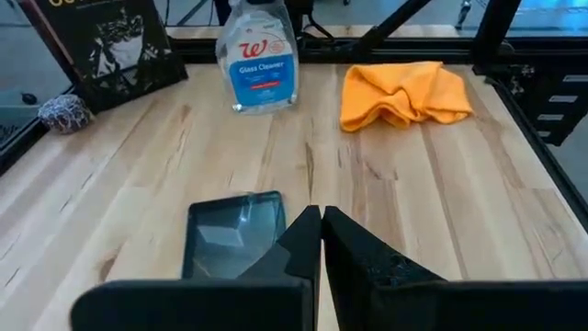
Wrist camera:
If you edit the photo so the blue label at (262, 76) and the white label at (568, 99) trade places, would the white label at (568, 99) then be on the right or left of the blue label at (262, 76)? Left
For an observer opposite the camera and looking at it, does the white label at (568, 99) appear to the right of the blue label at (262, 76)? No
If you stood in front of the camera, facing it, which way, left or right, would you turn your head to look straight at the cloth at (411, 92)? Left
